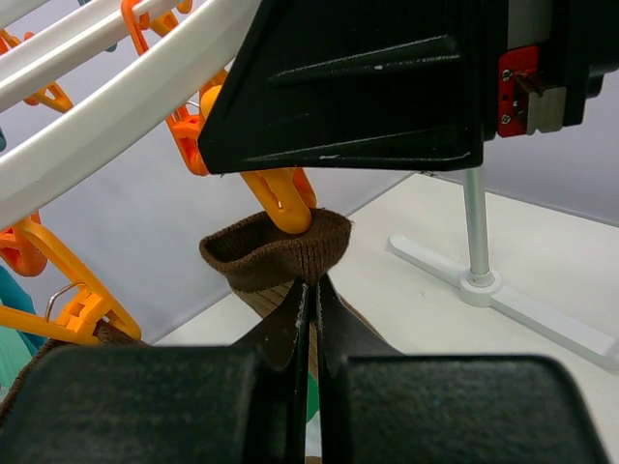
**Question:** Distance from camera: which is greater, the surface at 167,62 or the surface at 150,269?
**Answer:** the surface at 150,269

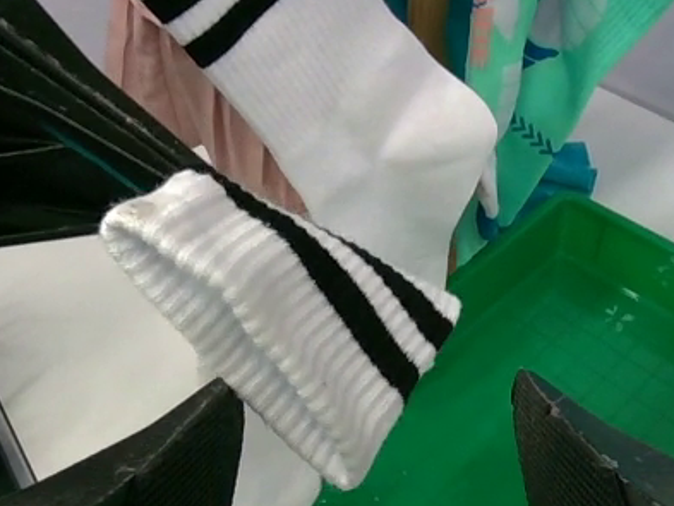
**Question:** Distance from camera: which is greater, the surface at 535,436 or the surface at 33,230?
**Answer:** the surface at 33,230

